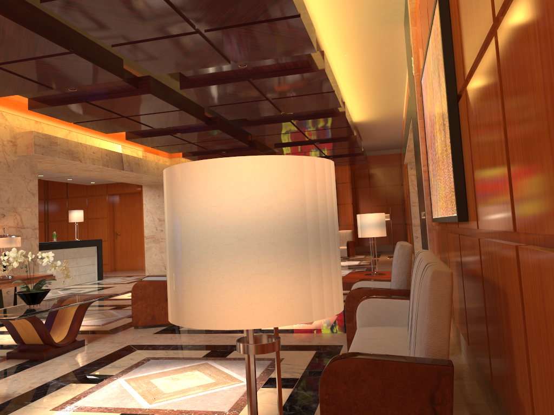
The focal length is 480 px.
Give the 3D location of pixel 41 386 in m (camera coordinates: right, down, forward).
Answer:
(-1.89, 1.59, 3.85)

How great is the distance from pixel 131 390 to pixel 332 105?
6.10m

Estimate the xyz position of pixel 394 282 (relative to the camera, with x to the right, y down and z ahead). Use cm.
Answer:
(103, 82, 420)

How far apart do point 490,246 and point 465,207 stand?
25.1 inches

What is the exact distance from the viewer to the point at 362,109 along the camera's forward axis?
41.8 ft

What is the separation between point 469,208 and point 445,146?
62 cm

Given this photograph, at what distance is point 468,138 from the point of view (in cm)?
259

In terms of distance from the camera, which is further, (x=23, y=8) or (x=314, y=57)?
(x=314, y=57)

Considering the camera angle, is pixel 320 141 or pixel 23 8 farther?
pixel 320 141

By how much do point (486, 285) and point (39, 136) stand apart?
846 cm

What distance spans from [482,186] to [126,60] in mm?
7194

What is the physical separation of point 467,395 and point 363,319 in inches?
33.8

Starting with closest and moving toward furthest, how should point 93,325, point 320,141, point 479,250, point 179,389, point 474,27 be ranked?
1. point 474,27
2. point 479,250
3. point 179,389
4. point 93,325
5. point 320,141

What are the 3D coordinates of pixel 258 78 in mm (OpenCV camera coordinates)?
(-257, -1561, 6811)

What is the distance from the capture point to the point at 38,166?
32.7 ft

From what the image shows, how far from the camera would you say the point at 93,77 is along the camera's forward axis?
20.8 ft

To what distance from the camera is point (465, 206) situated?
2.82 meters

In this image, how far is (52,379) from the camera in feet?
13.2

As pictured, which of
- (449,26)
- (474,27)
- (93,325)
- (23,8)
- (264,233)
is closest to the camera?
(264,233)

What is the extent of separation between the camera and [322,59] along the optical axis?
21.7 feet

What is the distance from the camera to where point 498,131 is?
6.22 ft

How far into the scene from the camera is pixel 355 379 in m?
2.02

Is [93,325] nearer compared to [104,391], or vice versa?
[104,391]
